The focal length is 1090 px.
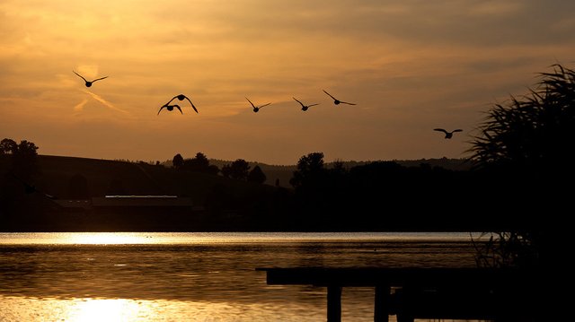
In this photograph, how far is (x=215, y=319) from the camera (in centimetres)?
5284

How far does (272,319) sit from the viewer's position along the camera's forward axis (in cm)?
5244

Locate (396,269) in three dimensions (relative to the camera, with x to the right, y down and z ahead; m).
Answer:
(2.96, 2.95, 29.47)

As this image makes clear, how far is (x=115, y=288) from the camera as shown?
253ft

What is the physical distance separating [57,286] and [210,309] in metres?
25.0

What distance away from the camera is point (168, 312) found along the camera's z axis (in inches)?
2229

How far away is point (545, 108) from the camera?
32062 mm

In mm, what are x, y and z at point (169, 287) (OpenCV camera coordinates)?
(-8438, 9048, 77625)

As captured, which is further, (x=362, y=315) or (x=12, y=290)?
(x=12, y=290)

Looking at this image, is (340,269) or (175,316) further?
(175,316)

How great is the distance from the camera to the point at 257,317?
2095 inches

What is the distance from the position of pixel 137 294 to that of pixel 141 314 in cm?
1462

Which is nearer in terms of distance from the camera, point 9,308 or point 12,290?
point 9,308

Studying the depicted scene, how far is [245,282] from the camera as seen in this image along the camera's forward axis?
262 feet

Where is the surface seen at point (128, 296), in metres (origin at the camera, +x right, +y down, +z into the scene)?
(-10.06, 8.61, 68.94)

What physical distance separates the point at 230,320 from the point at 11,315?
11756mm

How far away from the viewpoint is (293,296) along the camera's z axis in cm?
6531

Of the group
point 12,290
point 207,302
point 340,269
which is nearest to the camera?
point 340,269

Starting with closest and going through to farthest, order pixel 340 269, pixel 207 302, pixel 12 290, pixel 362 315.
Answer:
pixel 340 269, pixel 362 315, pixel 207 302, pixel 12 290

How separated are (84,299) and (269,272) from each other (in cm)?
3881

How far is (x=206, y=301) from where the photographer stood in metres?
63.2

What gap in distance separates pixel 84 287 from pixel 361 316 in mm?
32286

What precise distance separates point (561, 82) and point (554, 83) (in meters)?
0.18
